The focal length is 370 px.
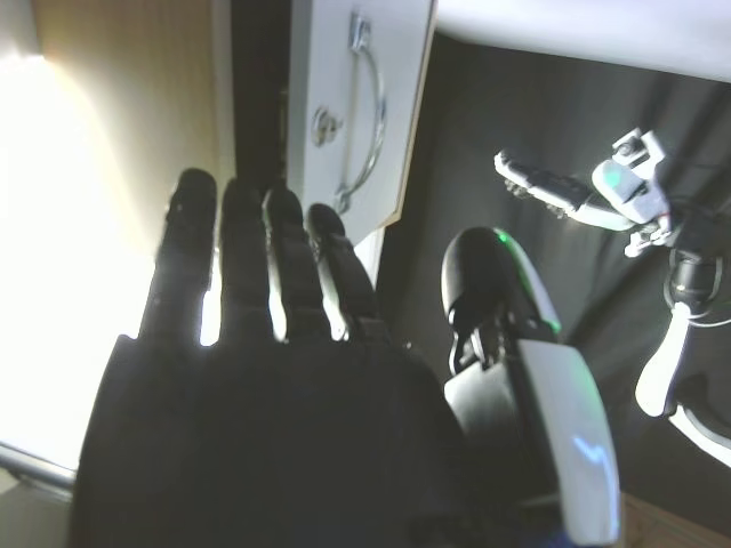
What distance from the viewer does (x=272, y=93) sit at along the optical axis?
0.20 meters

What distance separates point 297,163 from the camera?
213 millimetres

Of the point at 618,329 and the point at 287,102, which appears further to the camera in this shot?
the point at 618,329

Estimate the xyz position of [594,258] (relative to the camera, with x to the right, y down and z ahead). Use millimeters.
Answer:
(545, -86, 856)

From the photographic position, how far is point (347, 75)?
0.754 feet

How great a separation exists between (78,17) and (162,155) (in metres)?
0.09

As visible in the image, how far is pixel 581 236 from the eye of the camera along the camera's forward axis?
2.785 feet

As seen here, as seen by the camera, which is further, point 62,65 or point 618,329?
point 618,329

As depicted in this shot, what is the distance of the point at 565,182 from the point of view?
0.42 m

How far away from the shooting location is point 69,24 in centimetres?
19.8

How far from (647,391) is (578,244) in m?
0.40

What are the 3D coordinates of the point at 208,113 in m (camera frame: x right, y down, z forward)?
(-0.089, -0.102, 0.201)

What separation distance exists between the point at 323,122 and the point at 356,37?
0.206 feet

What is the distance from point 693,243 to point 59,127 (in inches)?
26.54

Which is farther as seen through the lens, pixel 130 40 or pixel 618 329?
pixel 618 329

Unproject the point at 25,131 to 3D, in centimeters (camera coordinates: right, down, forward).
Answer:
(-22.5, -10.7, 22.5)

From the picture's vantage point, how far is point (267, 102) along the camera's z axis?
200mm

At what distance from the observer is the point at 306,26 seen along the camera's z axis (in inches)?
7.06

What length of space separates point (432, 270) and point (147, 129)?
87.2 centimetres

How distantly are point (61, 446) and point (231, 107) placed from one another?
1.292ft

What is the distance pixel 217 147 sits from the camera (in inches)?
8.30
